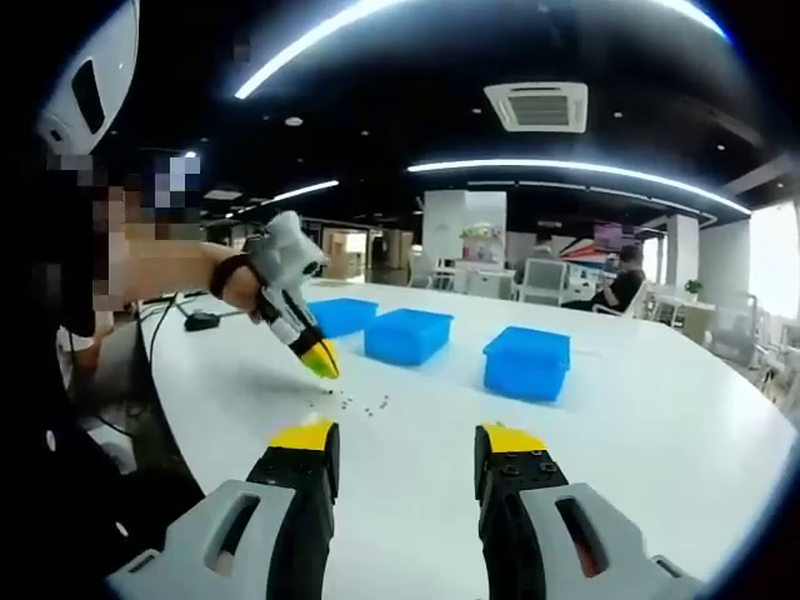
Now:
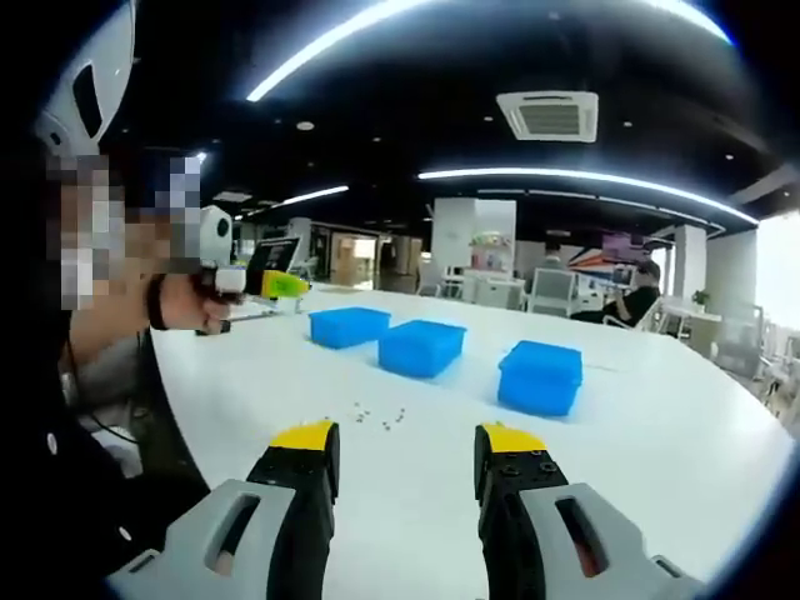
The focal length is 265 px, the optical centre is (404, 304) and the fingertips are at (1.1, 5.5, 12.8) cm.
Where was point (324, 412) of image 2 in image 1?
[310, 401]
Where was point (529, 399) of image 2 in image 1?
[516, 385]
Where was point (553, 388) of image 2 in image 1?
[540, 373]
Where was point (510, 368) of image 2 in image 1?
[496, 353]
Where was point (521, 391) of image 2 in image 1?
[508, 377]
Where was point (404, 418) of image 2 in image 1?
[388, 404]
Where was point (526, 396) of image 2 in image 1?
[513, 382]
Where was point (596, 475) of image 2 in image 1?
[586, 462]
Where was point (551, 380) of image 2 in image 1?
[539, 366]
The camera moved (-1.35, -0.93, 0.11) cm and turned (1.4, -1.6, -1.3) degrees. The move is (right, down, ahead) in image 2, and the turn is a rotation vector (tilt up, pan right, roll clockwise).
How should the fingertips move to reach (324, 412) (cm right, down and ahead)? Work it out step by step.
Match in image 1: (310, 401)
Lens distortion: too large to triangulate
Depth ≈ 29.2 cm
Right of the camera ≈ -9.7 cm
Down from the camera ≈ 13.2 cm
Offset = (right, down, depth) − fingertips = (-9.7, 13.2, 29.2) − (1.1, 5.5, 12.8) = (-10.8, 7.7, 16.4) cm
Would the fingertips close on that exact spot? no
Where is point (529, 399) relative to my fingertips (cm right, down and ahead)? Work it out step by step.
Match in image 1: (516, 385)
Lens distortion: too large to triangulate
Depth ≈ 31.1 cm
Right of the camera ≈ 16.7 cm
Down from the camera ≈ 12.8 cm
Offset = (right, down, depth) − fingertips = (16.7, 12.8, 31.1) − (1.1, 5.5, 12.8) = (15.6, 7.3, 18.3) cm
Would the fingertips close on that exact spot? no
